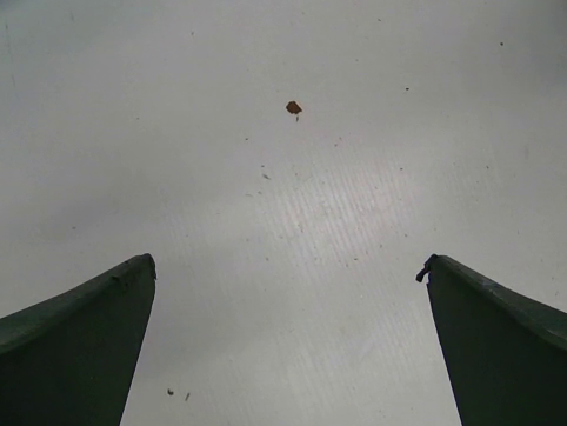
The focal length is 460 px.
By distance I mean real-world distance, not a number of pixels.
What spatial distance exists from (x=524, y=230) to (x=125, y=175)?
33.1cm

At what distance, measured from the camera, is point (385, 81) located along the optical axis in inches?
14.82

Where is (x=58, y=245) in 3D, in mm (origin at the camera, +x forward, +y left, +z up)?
(336, 163, -23)

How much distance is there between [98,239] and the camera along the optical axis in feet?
1.114

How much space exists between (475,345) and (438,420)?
0.311 meters

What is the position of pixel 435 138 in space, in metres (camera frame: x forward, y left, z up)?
(0.382, -0.127, 0.062)

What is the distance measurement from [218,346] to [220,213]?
10.1cm

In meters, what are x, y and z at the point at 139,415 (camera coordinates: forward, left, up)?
(0.341, 0.106, -0.150)

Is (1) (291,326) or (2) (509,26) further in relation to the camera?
(2) (509,26)

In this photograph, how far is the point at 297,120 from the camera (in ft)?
1.194

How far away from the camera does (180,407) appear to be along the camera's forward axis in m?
0.345

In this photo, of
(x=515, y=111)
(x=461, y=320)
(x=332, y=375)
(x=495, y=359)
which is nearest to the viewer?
(x=495, y=359)

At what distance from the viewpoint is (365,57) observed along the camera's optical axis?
1.228ft

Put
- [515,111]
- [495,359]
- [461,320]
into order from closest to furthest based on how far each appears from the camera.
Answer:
[495,359] < [461,320] < [515,111]

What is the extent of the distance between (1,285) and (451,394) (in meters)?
0.356

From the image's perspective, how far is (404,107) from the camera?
378 millimetres

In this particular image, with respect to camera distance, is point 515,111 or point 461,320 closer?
point 461,320

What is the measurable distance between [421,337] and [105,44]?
33.6cm

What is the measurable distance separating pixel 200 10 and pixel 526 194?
311mm

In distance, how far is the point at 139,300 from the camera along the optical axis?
0.448ft

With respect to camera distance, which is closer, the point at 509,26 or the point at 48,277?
the point at 48,277

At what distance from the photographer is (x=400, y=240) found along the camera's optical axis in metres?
0.374

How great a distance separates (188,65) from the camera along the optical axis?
35.3cm
